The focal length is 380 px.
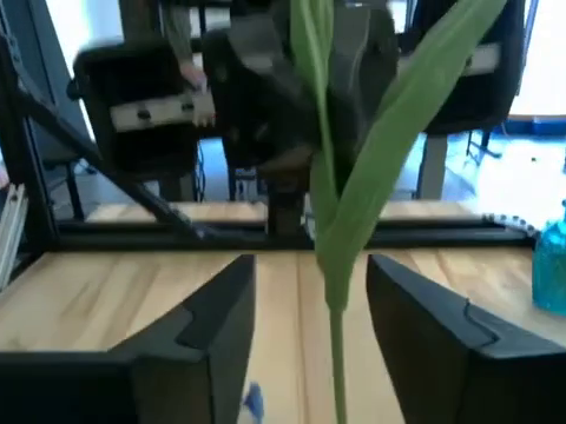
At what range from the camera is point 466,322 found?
0.220 ft

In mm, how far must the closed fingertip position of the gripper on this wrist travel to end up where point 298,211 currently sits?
448

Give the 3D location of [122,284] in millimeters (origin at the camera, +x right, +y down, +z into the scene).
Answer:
(-208, 94, 498)

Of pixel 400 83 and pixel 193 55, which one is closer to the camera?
pixel 400 83

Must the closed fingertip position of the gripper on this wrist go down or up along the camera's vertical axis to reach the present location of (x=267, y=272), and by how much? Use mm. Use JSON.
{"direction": "down", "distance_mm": 64}

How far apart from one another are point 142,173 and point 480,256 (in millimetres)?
518

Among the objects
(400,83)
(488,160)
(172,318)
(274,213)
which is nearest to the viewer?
(172,318)

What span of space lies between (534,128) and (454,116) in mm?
4828

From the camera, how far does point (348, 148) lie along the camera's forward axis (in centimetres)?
9.9

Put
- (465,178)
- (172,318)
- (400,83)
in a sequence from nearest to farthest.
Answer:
(172,318) → (400,83) → (465,178)

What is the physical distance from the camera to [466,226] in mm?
605

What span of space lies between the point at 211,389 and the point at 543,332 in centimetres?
45.3

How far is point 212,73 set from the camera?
14.6cm

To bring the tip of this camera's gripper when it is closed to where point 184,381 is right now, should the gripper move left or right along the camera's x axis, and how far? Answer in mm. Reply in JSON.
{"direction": "left", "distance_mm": 23}

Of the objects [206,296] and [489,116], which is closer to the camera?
[206,296]

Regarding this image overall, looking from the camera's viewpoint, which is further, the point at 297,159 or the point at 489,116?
the point at 489,116

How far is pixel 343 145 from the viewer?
0.101 m

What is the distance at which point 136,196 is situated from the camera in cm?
53.0

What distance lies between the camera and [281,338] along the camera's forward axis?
0.402m

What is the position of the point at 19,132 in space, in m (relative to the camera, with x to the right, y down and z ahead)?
(-0.342, -0.103, 0.495)

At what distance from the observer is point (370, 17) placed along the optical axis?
0.134 m

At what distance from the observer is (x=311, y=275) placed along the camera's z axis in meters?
0.515

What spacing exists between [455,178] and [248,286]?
3593 mm

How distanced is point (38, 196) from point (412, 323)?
589 millimetres

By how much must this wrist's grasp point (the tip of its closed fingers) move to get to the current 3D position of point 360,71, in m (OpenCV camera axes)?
(0.012, -0.059, 0.004)

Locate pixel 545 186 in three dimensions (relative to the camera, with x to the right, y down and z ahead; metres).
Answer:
(2.134, -0.206, 3.087)

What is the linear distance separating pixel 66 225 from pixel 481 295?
0.604m
